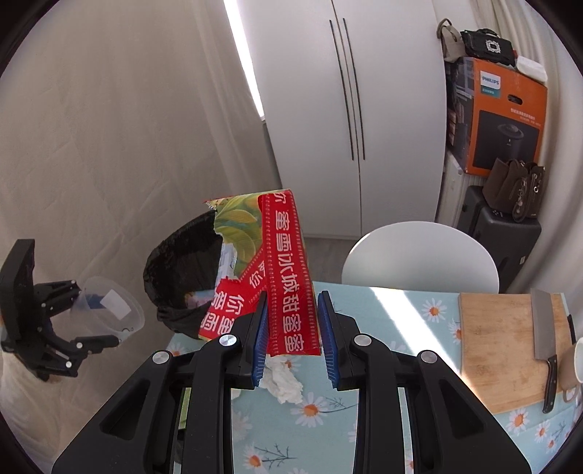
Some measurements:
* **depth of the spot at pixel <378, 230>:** 47.1 cm
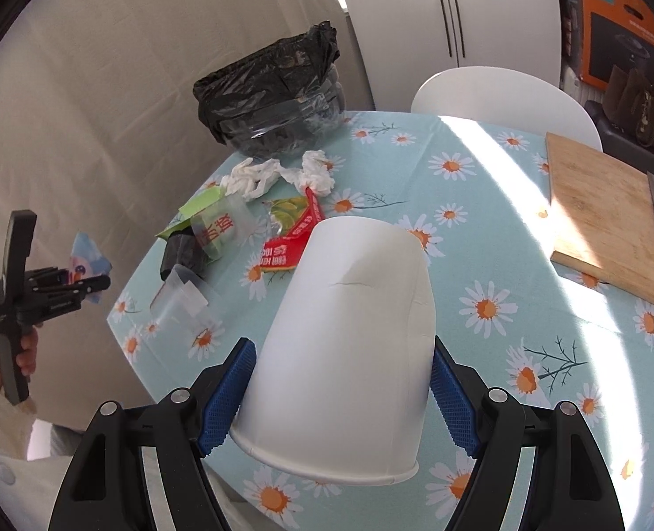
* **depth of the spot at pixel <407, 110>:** 126.9 cm
